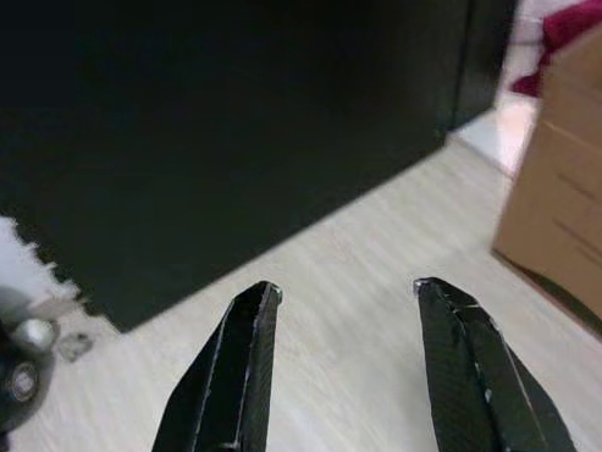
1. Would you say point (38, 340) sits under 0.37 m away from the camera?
no
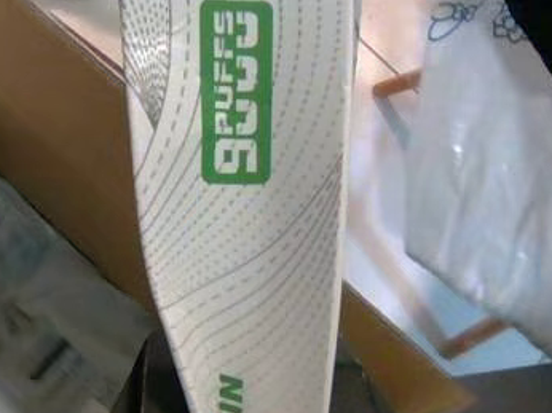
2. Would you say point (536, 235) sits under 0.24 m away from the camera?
no
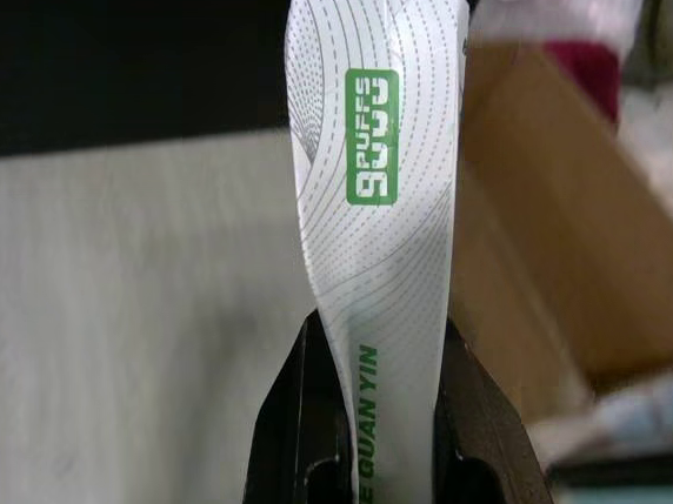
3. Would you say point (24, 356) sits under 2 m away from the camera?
yes
